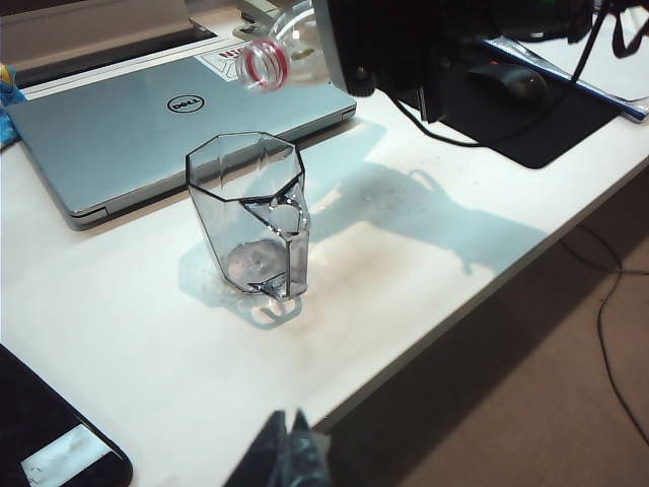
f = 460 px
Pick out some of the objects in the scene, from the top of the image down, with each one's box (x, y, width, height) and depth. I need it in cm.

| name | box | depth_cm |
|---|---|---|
| black mouse pad | [441, 47, 179, 121] | 55.6 |
| silver Dell laptop | [7, 55, 349, 174] | 45.2 |
| black computer mouse | [466, 62, 83, 40] | 56.0 |
| clear plastic cup | [186, 132, 124, 168] | 35.4 |
| black tablet | [0, 345, 133, 142] | 26.7 |

